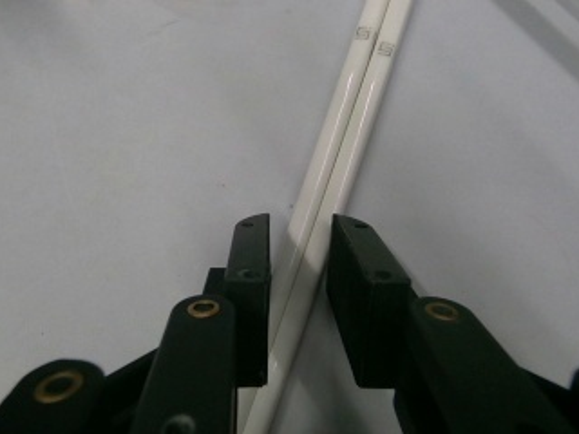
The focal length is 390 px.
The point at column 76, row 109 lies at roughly 12.8 centimeters from the camera.
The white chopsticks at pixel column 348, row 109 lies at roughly 12.8 centimeters from the camera.
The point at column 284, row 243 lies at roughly 9.6 centimeters from the camera.
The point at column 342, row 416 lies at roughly 10.1 centimeters from the camera.
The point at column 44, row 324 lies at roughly 10.7 centimeters from the camera.
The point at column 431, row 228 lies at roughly 11.6 centimeters from the camera.
